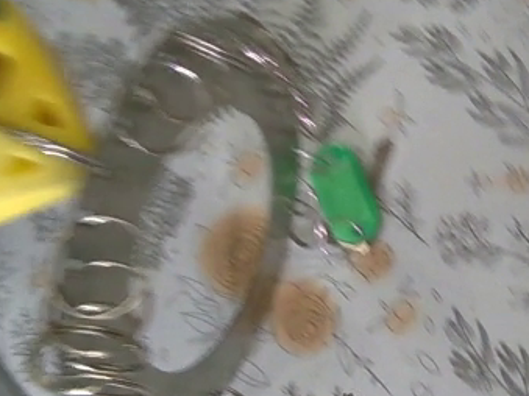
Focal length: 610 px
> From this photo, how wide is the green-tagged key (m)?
0.025 metres.
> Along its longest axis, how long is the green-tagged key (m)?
0.051 metres.
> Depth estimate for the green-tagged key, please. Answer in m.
0.264 metres.
